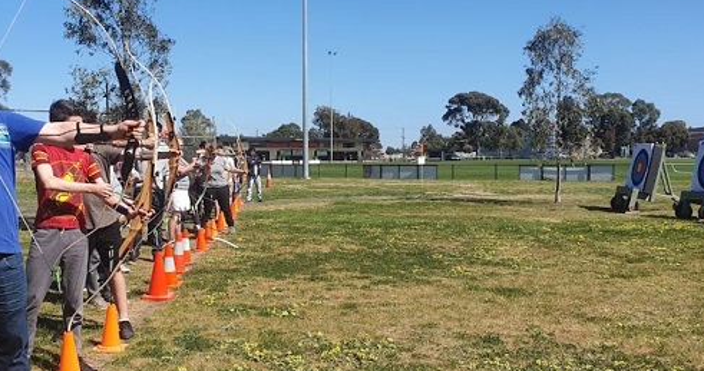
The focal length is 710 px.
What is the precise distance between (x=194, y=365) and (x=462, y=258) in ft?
21.1

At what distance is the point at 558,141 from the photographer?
23959 millimetres

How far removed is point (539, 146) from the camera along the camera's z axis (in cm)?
2446

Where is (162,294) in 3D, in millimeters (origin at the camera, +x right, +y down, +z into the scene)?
(-2150, 1238, 7958)

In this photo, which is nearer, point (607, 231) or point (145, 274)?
point (145, 274)

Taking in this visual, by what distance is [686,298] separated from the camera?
27.2 ft

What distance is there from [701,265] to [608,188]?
2341 cm

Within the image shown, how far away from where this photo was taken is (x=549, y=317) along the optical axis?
7254 millimetres

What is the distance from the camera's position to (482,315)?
7.28m

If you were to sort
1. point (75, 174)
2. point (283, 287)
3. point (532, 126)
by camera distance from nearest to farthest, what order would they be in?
point (75, 174), point (283, 287), point (532, 126)

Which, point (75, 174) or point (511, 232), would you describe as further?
point (511, 232)

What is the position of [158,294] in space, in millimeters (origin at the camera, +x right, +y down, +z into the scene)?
(-2195, 1236, 7942)

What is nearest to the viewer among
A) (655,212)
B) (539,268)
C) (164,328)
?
(164,328)

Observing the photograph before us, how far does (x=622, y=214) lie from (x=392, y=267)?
37.2 feet

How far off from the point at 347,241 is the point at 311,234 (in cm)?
123

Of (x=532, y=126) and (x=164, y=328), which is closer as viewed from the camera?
(x=164, y=328)

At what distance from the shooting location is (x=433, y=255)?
37.7ft

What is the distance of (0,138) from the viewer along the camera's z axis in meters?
3.55

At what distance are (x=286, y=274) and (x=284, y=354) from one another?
383 centimetres

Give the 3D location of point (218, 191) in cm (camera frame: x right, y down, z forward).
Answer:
(-245, 11, 1294)

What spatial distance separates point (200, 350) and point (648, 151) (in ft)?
58.4

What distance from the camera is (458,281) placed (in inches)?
364

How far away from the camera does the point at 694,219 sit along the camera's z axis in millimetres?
17473
